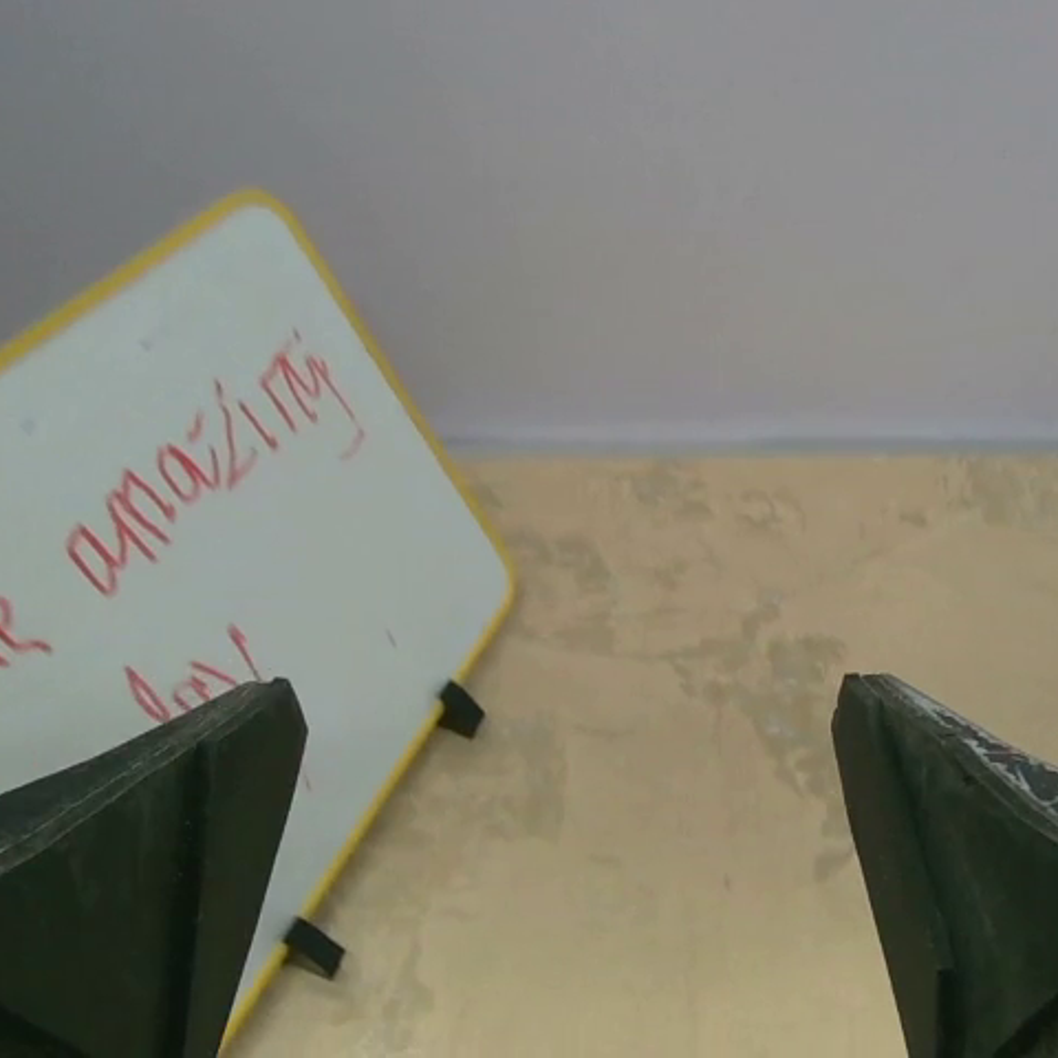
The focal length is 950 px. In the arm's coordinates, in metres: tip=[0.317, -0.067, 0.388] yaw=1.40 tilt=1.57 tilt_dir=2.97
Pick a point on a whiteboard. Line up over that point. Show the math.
Whiteboard: at (3, 574)
Where the gripper would land: below the picture
Gap right in the picture ≈ -0.197 m
Gap up in the picture ≈ 0.147 m
Picture right, in the arm's axes = (cos(yaw), sin(yaw)) = (cos(1.40), sin(1.40)) = (0.170, 0.985)
Picture up, in the arm's axes = (-sin(yaw), cos(yaw)) = (-0.985, 0.170)
Move = gap right · picture right + gap up · picture up = -0.197 · (0.170, 0.985) + 0.147 · (-0.985, 0.170) = (-0.178, -0.169) m
Goal = tip + move = (0.317, -0.067) + (-0.178, -0.169) = (0.139, -0.236) m
Distance to move = √((-0.178)² + (-0.169)²) = 0.245 m
Lined up already (within 0.02 m)? 0.245 ≥ 0.02, so no
